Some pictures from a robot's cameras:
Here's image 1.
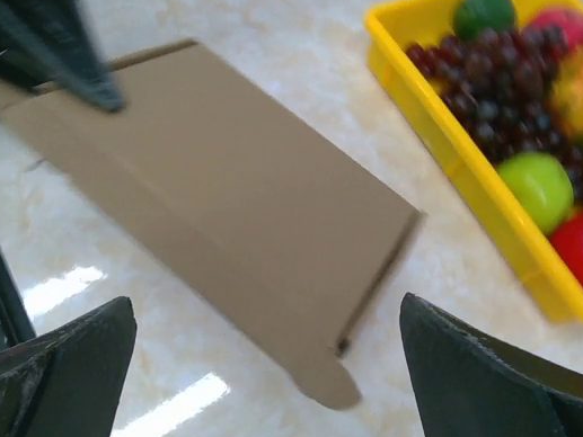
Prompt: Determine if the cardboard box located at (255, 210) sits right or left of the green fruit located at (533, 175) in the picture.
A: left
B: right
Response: A: left

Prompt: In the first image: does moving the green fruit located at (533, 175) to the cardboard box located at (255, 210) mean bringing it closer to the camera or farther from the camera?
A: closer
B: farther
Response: A: closer

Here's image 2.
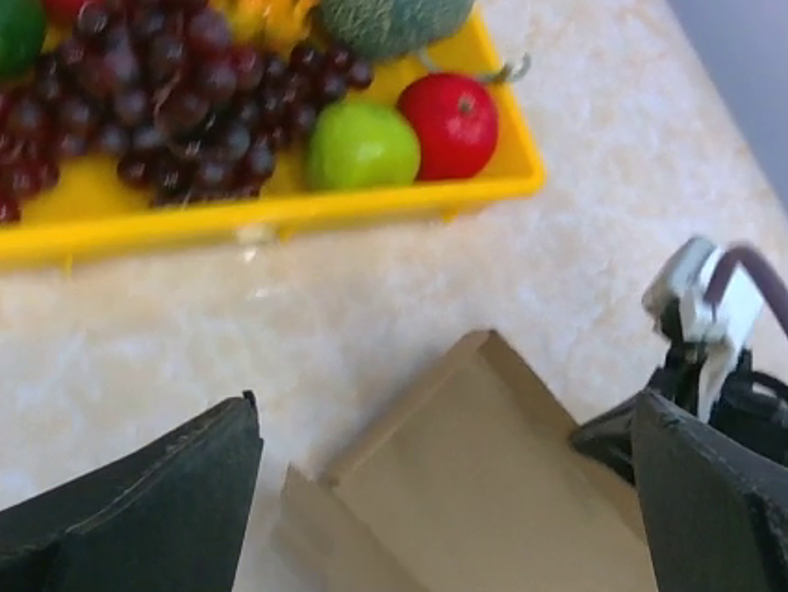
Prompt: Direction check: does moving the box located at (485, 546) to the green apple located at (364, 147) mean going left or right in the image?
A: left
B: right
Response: A: left

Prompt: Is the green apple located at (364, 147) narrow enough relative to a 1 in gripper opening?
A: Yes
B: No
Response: B: No

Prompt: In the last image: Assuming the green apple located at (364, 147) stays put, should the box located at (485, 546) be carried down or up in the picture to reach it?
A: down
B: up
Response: B: up

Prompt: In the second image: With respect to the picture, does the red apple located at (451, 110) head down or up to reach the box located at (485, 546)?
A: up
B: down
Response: B: down

